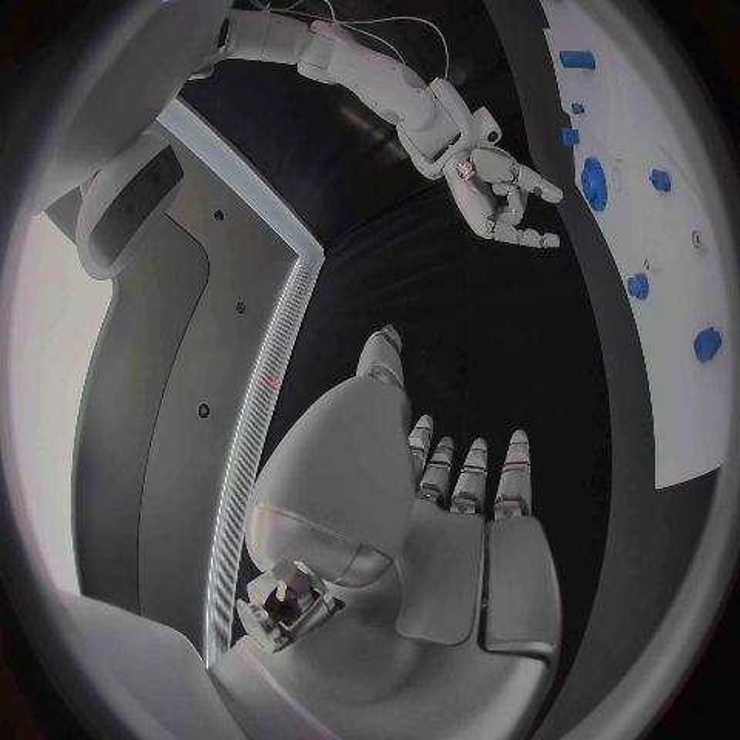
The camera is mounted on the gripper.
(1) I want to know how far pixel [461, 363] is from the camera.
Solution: 61.4 centimetres
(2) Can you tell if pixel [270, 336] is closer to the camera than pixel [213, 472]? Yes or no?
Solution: No
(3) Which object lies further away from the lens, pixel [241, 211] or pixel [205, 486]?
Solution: Pixel [241, 211]
